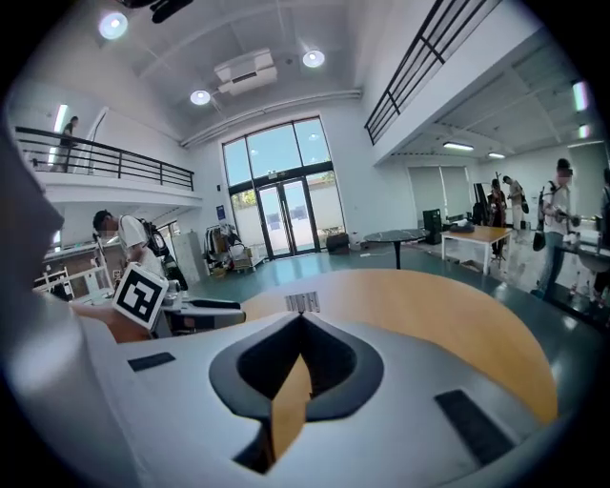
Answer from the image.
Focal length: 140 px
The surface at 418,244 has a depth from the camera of 3.2 m.
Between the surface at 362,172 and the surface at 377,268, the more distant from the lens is the surface at 362,172.
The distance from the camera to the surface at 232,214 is 4.2 m.
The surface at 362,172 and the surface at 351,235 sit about 1.8 m from each other.
